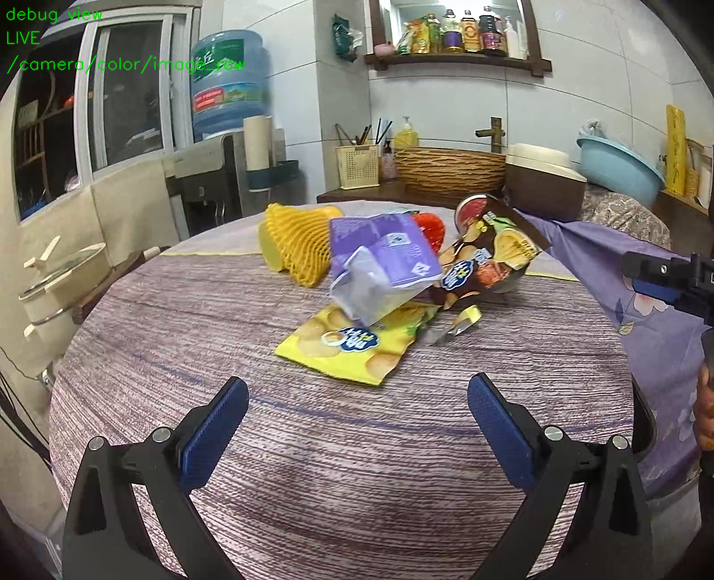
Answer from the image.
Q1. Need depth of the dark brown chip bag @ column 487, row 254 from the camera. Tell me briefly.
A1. I'd estimate 0.250 m.

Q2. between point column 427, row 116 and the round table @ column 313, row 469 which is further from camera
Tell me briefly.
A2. Point column 427, row 116 sits farther back.

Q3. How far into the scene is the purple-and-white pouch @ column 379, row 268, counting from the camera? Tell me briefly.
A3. About 0.215 m from the camera.

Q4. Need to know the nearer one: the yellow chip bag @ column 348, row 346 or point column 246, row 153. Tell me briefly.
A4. It's the yellow chip bag @ column 348, row 346.

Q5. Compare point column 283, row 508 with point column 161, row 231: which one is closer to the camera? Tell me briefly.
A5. Point column 283, row 508 is nearer.

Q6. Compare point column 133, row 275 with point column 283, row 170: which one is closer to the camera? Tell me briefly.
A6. Going with point column 133, row 275.

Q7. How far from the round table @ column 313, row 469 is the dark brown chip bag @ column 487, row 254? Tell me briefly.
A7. Somewhere around 0.240 m.

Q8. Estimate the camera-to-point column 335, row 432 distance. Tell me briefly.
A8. 0.164 m from the camera.

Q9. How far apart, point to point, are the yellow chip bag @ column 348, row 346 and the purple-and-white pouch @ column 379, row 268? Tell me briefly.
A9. 0.067 m

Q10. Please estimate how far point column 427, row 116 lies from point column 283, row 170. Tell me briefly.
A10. Best guess: 0.663 m.

